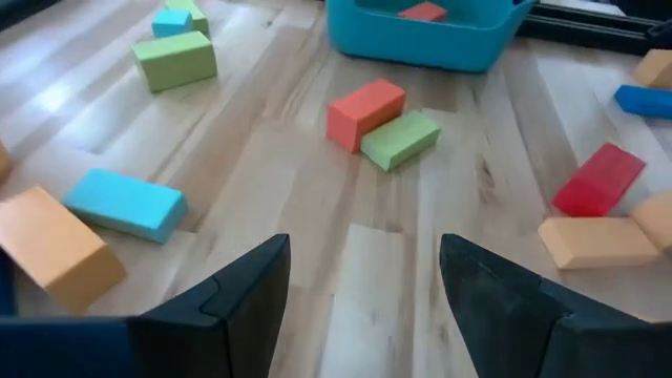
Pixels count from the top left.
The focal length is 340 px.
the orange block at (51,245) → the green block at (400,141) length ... 21.4cm
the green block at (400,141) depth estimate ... 25.3cm
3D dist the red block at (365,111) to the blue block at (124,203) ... 16.6cm
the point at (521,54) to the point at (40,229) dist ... 46.9cm
